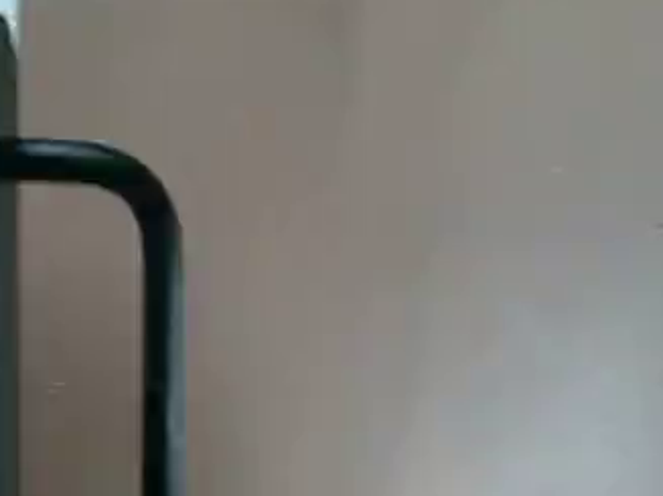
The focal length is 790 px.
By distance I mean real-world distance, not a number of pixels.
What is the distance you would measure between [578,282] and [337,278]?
4.48 inches

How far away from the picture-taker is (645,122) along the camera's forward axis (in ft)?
1.282

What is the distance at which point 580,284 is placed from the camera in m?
0.386

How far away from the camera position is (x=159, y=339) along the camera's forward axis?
5.16 inches

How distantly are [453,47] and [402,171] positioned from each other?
0.059 meters

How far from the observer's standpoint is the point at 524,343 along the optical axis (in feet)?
1.252

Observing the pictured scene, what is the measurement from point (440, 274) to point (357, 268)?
0.039 m

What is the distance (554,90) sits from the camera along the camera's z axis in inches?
15.03

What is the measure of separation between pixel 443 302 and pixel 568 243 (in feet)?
0.211

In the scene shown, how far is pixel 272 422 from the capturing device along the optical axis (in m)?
0.356

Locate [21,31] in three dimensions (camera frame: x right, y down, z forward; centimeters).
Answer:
(-12.2, -8.6, 30.3)

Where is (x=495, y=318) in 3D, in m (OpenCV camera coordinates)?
(0.075, 0.034, 0.379)

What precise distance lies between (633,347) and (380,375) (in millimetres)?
122

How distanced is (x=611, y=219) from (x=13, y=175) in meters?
0.321

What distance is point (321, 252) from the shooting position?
361 millimetres

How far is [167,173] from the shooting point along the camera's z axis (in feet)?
1.098

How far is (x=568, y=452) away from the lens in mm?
386

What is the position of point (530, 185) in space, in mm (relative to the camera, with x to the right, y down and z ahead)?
(89, -28, 381)
